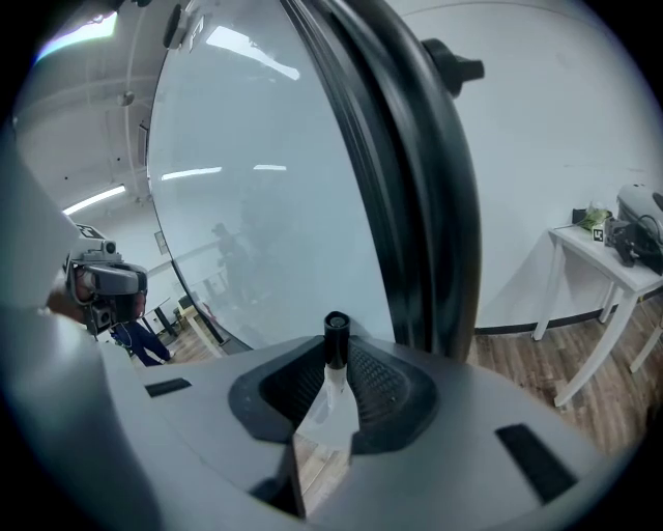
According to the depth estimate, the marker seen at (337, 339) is 10 cm from the camera.
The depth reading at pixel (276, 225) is 10 cm.
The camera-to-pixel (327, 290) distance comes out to 10 cm.
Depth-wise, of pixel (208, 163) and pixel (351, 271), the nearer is pixel (351, 271).
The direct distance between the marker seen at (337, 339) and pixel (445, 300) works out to 8 cm.
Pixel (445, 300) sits 6 cm from the camera.
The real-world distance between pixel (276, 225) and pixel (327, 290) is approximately 6 cm.
